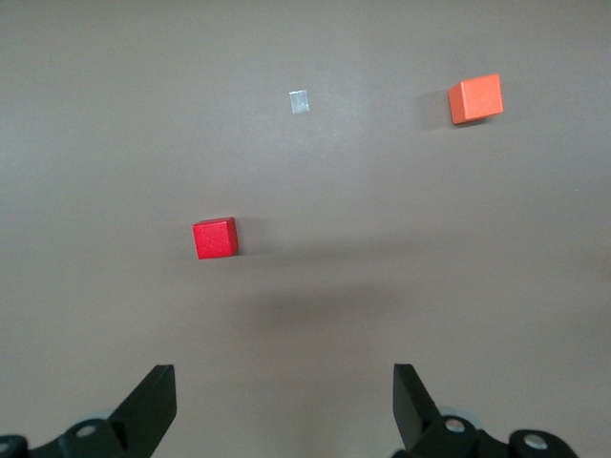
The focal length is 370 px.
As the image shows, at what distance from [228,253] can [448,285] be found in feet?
1.07

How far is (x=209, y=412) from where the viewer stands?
1.948ft

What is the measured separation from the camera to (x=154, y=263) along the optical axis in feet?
1.83

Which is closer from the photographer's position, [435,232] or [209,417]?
[435,232]

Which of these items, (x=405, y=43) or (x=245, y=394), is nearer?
(x=405, y=43)

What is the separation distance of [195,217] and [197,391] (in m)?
0.28

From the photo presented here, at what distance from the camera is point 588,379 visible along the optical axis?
0.57m

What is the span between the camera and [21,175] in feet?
1.77

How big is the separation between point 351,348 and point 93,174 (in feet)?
1.53

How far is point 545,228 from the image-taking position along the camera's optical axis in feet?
1.76

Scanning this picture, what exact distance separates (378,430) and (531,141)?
0.50m

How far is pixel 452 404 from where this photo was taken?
22.93 inches

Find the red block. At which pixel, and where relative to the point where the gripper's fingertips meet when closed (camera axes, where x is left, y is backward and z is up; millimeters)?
(215, 239), offset (115, -333, 53)

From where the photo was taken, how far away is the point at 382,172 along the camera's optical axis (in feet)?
1.74

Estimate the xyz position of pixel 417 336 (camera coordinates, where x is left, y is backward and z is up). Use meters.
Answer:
(-0.168, -0.566, -0.158)

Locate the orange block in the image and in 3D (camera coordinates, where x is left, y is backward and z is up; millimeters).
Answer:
(476, 98), at (-216, -472, 173)

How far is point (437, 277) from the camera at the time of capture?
0.55 m

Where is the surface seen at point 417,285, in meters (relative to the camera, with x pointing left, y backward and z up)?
(-0.164, -0.554, -0.079)

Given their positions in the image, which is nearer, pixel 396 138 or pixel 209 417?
pixel 396 138
